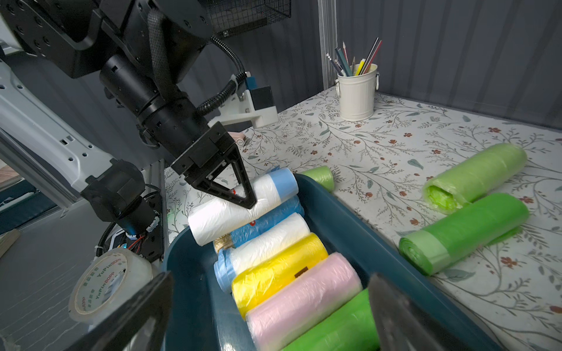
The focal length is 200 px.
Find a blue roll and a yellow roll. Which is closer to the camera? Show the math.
Blue roll: pixel (264, 223), depth ≈ 30.8 cm
Yellow roll: pixel (264, 279), depth ≈ 24.0 cm
Compare the depths: 24.0 < 30.8
Answer: yellow roll
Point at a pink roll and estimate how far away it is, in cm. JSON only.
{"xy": [328, 284], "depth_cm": 21.5}
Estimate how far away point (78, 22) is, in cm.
17.0
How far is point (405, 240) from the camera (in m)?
0.250
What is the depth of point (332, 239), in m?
0.299
